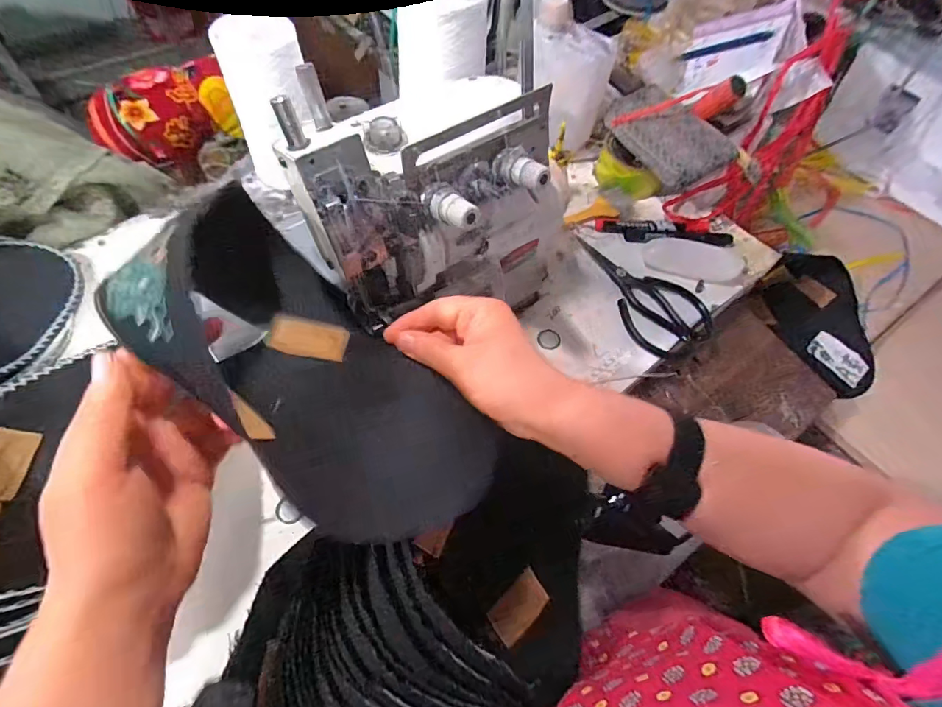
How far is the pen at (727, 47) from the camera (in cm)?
60.4
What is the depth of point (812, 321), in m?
0.615
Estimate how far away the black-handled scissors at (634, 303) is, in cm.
52.8
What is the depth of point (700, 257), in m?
0.528
